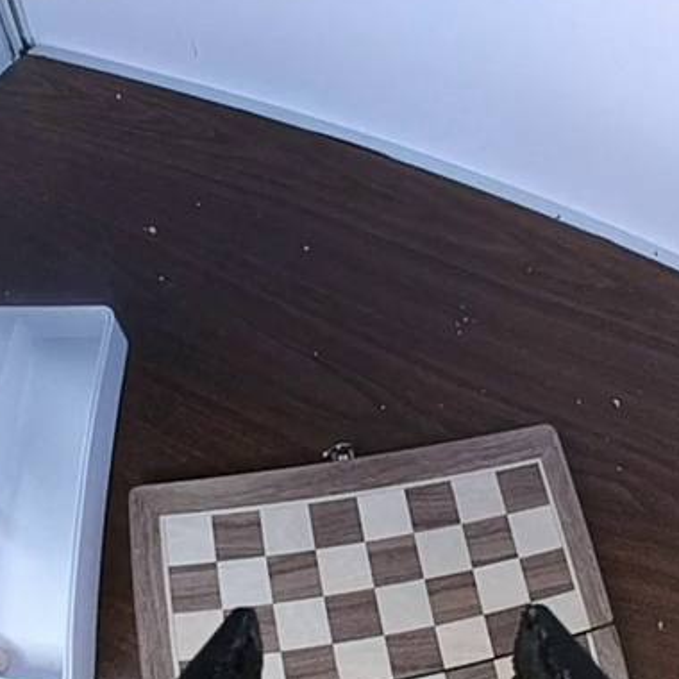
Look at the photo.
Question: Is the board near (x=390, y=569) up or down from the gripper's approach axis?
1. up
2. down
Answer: 2. down

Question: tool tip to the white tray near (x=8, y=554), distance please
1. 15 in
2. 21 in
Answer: 1. 15 in

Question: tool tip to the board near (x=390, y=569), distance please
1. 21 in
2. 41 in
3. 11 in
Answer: 3. 11 in

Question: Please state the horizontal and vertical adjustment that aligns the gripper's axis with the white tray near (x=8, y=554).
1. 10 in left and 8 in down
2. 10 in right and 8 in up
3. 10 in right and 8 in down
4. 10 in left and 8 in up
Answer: 1. 10 in left and 8 in down

